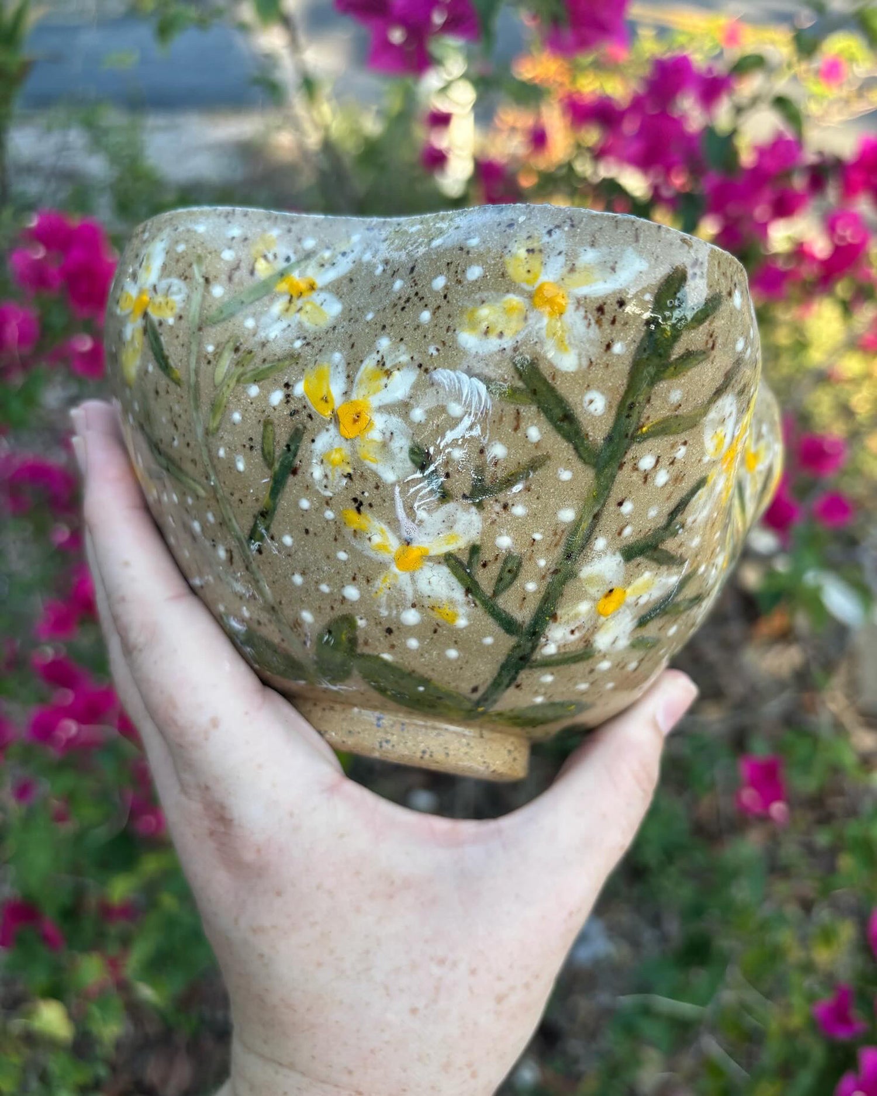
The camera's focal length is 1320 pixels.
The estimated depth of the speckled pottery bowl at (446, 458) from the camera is 24.9 cm.
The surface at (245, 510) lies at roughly 26.5 cm from the camera.
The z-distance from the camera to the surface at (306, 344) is 26.1 cm.
